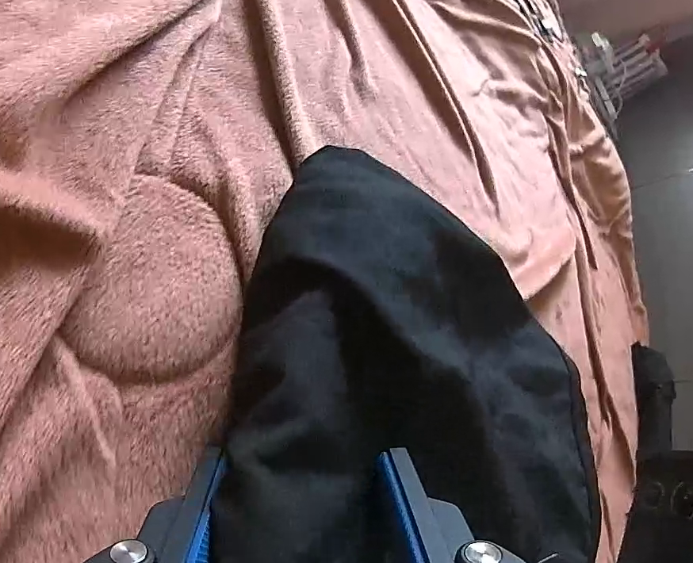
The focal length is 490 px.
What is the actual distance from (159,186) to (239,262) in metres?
0.030

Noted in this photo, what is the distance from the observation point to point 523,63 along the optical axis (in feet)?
1.425

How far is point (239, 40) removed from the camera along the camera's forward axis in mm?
155

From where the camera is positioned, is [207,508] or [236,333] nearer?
[207,508]

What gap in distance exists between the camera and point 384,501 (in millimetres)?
103

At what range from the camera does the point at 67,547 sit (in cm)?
7.4

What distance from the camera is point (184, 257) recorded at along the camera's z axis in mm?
115

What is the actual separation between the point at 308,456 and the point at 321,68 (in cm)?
15.0

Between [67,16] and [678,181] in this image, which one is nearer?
[67,16]

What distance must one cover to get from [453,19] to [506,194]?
0.157 m

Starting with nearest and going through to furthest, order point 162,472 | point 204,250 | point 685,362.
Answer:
point 162,472 < point 204,250 < point 685,362

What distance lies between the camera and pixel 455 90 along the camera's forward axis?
30.1cm

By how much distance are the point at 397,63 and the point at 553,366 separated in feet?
0.571

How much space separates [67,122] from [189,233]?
42 millimetres

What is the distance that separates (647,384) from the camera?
54.9cm

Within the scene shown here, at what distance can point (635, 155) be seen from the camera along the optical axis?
4.971 feet

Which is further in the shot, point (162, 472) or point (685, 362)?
point (685, 362)

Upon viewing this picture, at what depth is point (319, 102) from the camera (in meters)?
0.177

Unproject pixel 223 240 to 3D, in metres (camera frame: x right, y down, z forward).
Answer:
(-0.032, -0.011, 0.126)

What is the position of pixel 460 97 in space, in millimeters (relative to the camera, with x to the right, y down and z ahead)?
(77, -123, 304)

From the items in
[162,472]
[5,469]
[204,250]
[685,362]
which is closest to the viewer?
[5,469]

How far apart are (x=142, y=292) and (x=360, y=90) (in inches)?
5.59

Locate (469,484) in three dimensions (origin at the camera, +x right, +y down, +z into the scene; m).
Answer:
(0.034, 0.054, 0.122)
